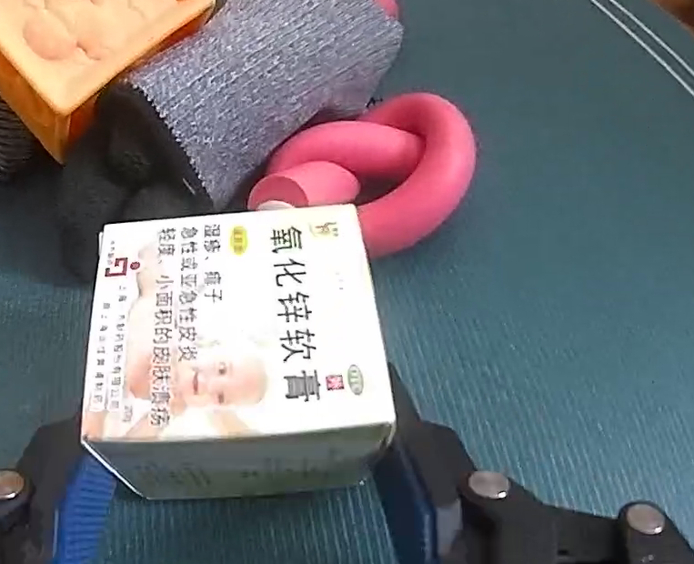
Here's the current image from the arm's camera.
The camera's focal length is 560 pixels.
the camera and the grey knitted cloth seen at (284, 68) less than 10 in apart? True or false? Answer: True
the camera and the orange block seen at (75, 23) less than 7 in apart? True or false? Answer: True
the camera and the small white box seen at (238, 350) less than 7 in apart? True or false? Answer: True
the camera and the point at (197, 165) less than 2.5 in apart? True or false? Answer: False
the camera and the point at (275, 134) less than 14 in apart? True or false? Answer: True
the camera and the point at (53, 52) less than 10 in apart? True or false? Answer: True
